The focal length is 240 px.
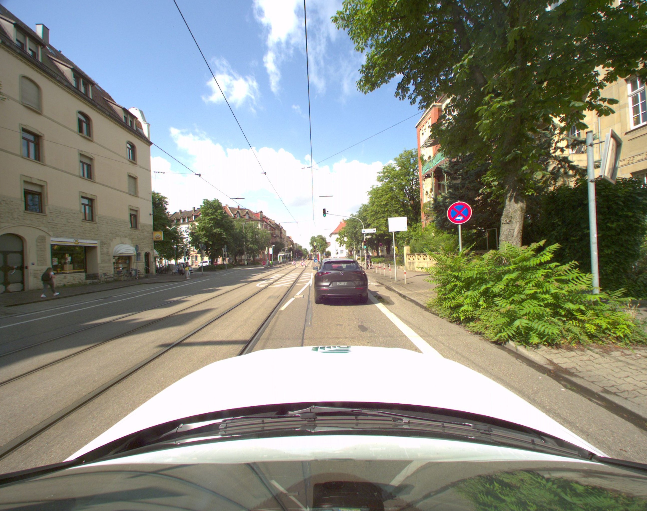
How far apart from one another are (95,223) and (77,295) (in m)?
9.41

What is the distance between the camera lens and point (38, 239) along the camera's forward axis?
16.2m

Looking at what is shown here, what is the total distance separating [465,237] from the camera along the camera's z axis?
14.8m

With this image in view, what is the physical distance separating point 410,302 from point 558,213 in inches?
193

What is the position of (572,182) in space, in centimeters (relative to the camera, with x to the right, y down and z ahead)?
(1150, -331, 1139)

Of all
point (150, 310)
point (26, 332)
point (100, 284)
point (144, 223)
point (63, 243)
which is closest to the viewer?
point (26, 332)

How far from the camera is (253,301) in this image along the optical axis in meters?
8.72

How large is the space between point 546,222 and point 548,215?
9.3 inches

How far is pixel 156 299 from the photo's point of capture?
1087cm

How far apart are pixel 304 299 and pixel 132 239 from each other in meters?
24.8

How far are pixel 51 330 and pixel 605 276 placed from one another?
570 inches

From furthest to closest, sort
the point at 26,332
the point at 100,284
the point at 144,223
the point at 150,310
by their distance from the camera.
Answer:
1. the point at 144,223
2. the point at 100,284
3. the point at 150,310
4. the point at 26,332

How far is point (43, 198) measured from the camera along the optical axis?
54.9 feet

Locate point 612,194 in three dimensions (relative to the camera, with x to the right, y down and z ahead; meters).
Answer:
(7.11, -1.47, 6.06)

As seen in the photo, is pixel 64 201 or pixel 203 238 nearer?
pixel 64 201

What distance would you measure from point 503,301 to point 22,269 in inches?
990

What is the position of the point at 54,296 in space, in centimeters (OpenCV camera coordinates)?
(-1512, 232, 1336)

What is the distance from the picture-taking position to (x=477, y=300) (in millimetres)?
5109

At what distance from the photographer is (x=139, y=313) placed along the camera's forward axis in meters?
7.63

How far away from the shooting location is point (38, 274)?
52.4ft

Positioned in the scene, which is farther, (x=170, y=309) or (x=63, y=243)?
(x=63, y=243)

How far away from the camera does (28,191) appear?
1594cm

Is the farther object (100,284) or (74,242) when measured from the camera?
(100,284)
